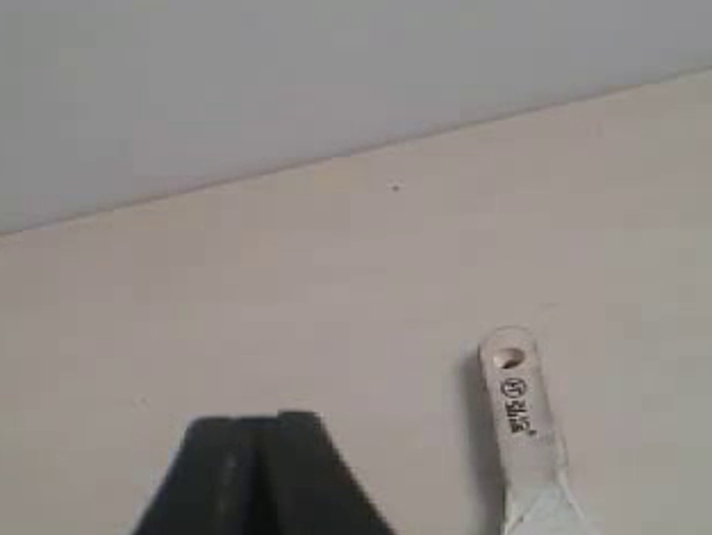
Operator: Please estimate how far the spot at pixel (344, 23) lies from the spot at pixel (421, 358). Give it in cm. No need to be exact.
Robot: approx 25 cm
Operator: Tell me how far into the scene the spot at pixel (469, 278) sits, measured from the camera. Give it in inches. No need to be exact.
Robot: It's roughly 22 in from the lens.
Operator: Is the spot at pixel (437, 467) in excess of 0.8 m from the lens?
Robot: no
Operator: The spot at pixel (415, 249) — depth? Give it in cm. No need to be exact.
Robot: I'd say 59 cm.
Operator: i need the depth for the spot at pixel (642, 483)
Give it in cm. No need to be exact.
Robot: 41 cm, roughly.
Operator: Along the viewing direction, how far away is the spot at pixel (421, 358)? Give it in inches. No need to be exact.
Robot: That's 20 in.
